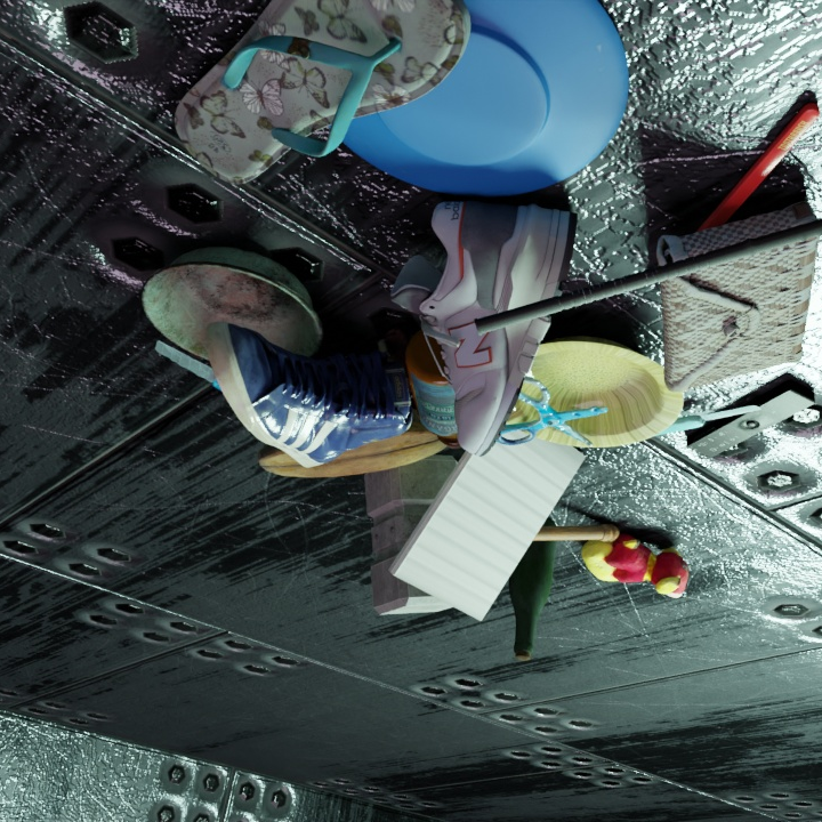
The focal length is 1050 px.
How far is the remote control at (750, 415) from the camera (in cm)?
104.5
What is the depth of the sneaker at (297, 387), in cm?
91.5
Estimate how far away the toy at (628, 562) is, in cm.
132.1
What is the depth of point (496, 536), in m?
1.166
